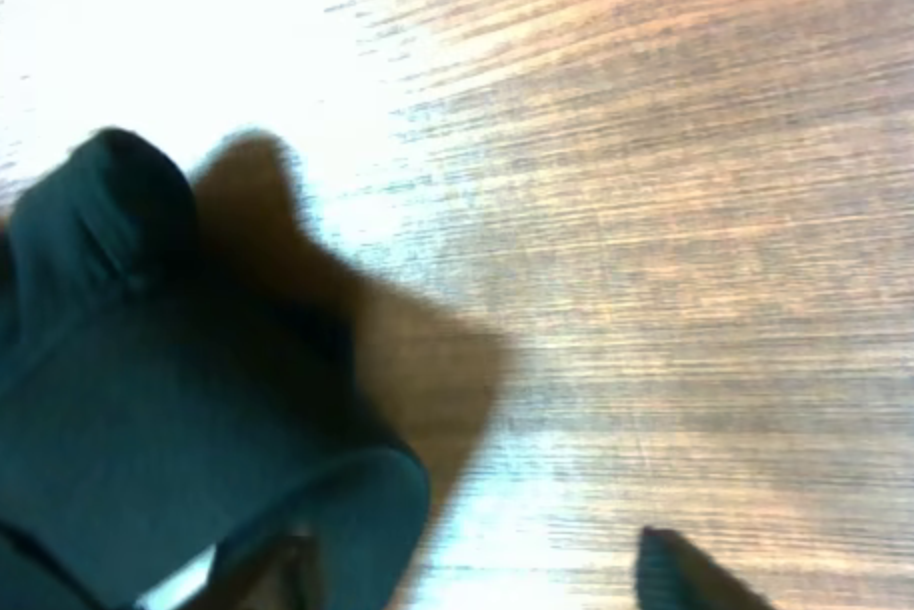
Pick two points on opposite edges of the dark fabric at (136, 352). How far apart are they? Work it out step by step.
Real size ≈ 10.4 cm
Edge pixels: (136, 139), (136, 595)
Size in pixels = 595 - 139 = 456 px
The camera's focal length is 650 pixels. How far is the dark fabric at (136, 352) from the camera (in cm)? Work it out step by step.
Depth = focal length · real size / size in pixels = 650 · 10.4 / 456 = 14.8 cm
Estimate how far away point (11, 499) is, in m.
0.15
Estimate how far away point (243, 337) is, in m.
0.15
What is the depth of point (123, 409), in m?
0.14
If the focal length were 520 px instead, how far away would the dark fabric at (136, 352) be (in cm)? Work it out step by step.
Depth = focal length · real size / size in pixels = 520 · 10.4 / 456 = 11.9 cm
